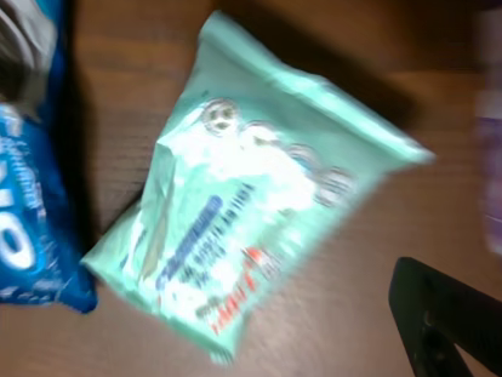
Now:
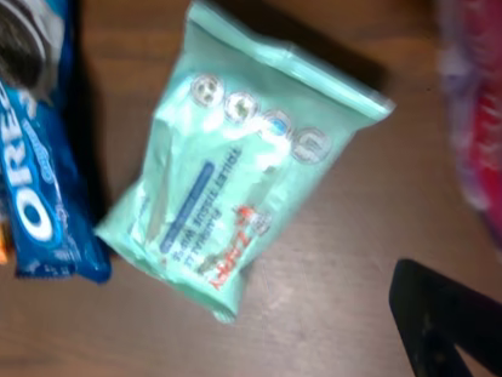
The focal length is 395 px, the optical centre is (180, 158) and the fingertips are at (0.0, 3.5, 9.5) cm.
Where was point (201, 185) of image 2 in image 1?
[206, 221]
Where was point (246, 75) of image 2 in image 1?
[266, 104]
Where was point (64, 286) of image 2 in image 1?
[43, 313]
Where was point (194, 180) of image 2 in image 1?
[198, 214]
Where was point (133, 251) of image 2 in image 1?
[125, 285]
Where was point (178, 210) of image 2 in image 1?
[178, 245]
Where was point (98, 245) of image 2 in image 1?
[84, 274]
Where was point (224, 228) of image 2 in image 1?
[230, 269]
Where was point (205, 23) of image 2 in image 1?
[221, 42]
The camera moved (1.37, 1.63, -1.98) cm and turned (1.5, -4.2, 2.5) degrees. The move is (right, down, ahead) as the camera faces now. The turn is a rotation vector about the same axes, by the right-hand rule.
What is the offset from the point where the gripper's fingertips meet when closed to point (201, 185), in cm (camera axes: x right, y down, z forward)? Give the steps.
In image 1: (206, 221)
Lens distortion: small
Without the rotation = (206, 221) rotated by (-1.5, 4.2, -2.5) degrees = (238, 230)
Shift in y = 230 - 185 = 45 px
Pixels from centre = 230 - 158 = 72 px
Depth = (focal length * move down - pixels from centre * move ahead) / shift = (395 * 1.63 - 72 * (-1.98)) / 45 = (643.85 - (-142.56)) / 45 = 786.41 / 45 = 17.5 cm
Right of the camera = (x - centre x) * depth / focal length = (201 - 180) * 17.5 / 395 = 0.9 cm
Down from the camera = (y - centre y) * depth / focal length = (185 - 158) * 17.5 / 395 = 1.2 cm
From the fingertips = (right, down, depth) - fingertips = (0.9, 1.2, 17.5) - (0.0, 3.5, 9.5) = (0.9, -2.3, 8.0) cm
Between the fingers? no
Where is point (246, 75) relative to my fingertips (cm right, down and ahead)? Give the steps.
In image 1: (266, 104)
Lens distortion: small
Without the rotation = (266, 104) rotated by (-1.5, 4.2, -2.5) degrees = (294, 109)
Shift in x = 294 - 246 = 48 px
Pixels from centre = 294 - 180 = 114 px
Depth = (focal length * move right - pixels from centre * move ahead) / shift = (395 * 1.37 - 114 * (-1.98)) / 48 = (541.15 - (-225.72)) / 48 = 766.87 / 48 = 16.0 cm
Right of the camera = (x - centre x) * depth / focal length = (246 - 180) * 16.0 / 395 = 2.7 cm
Down from the camera = (y - centre y) * depth / focal length = (75 - 158) * 16.0 / 395 = -3.4 cm
From the fingertips = (right, down, depth) - fingertips = (2.7, -3.4, 16.0) - (0.0, 3.5, 9.5) = (2.7, -6.9, 6.5) cm
Between the fingers? no
